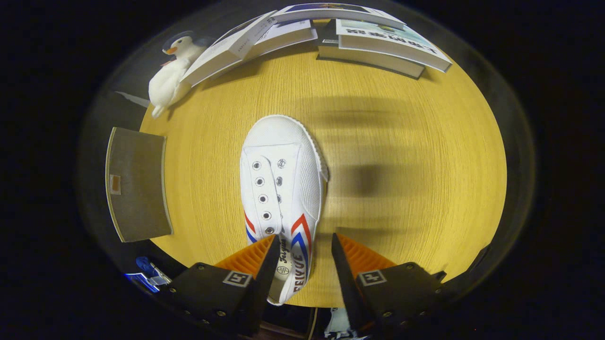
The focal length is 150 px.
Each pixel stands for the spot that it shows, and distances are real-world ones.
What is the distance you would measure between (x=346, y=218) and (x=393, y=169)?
0.087m

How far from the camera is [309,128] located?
0.183 m

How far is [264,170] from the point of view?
5.56 inches

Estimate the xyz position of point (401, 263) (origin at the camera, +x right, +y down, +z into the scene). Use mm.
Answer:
(136, 145, 158)

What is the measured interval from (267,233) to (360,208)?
0.359 feet

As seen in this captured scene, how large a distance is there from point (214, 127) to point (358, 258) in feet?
0.932

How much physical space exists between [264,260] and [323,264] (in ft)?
0.401

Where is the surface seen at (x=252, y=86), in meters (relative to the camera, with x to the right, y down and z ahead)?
(-0.089, -0.168, 0.202)

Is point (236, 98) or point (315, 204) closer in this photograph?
point (315, 204)

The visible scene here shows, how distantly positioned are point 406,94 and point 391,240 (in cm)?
22.6

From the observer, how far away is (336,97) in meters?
0.174

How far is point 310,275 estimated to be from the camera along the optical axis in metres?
0.187

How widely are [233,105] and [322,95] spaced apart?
14.4 centimetres

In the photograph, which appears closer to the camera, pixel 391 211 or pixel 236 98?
pixel 391 211

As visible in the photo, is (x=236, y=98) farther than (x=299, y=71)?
Yes

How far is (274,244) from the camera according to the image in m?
0.127

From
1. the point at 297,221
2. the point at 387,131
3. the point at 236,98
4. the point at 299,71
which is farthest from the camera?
the point at 236,98

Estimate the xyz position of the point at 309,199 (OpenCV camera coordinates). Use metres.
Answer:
(0.003, 0.024, 0.142)

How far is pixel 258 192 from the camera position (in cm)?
14.2

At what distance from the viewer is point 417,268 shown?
0.061m

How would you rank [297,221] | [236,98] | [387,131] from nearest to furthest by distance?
[297,221] → [387,131] → [236,98]

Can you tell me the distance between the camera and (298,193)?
0.136 meters

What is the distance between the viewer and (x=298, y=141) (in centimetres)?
13.9
